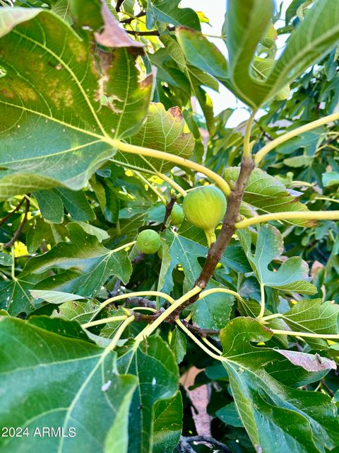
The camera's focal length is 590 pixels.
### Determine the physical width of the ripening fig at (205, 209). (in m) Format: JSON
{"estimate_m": 0.033}

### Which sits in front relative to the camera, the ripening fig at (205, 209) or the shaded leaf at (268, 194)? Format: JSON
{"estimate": "ripening fig"}

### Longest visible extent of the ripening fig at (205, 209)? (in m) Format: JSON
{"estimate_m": 0.048}

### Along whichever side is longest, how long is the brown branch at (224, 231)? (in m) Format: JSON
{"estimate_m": 0.135}

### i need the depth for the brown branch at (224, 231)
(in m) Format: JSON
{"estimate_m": 0.462}

